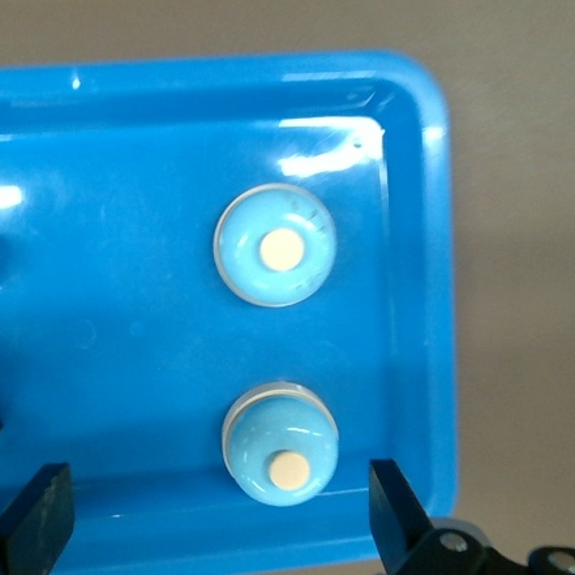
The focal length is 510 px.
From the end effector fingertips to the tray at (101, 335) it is 13.8 cm.
